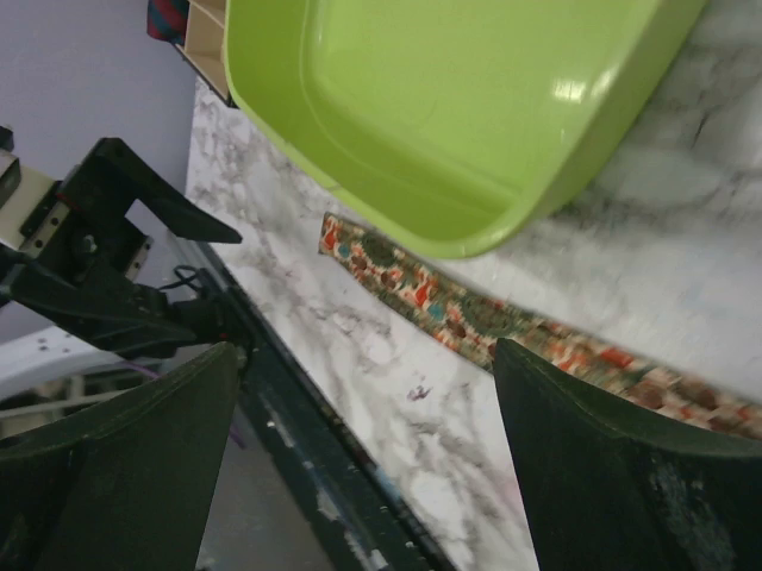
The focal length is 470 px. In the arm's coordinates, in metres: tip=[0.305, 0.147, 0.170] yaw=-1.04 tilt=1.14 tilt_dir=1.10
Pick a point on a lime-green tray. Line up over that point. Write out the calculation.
Lime-green tray: pixel (454, 118)
Going straight down, the gripper lands at: (588, 322)
Offset right in the picture ≈ -0.086 m
Offset up in the picture ≈ 0.132 m
Picture right, in the arm's axes = (cos(yaw), sin(yaw)) = (cos(-1.04), sin(-1.04)) = (0.506, -0.862)
Picture up, in the arm's axes = (-sin(yaw), cos(yaw)) = (0.862, 0.506)
Move = offset right × picture right + offset up × picture up = -0.086 × (0.506, -0.862) + 0.132 × (0.862, 0.506) = (0.070, 0.141) m
New position = tip + move = (0.305, 0.147) + (0.070, 0.141) = (0.375, 0.288) m
Distance to move = √(0.070² + 0.141²) = 0.157 m
Lined up before moving (within 0.02 m)? 0.157 ≥ 0.02, so no
